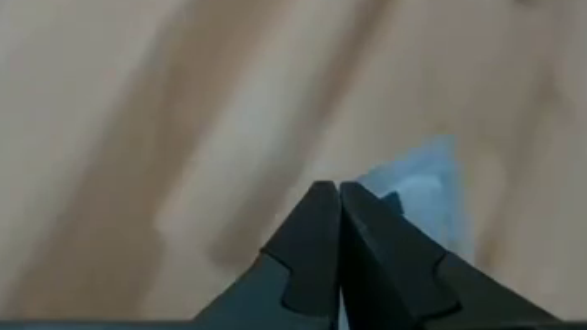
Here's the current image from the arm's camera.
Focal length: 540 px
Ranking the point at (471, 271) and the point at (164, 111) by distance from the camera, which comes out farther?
The point at (164, 111)
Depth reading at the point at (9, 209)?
20.5 centimetres
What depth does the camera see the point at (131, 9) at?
23.7 centimetres
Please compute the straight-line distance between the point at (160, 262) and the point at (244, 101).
7.8 centimetres
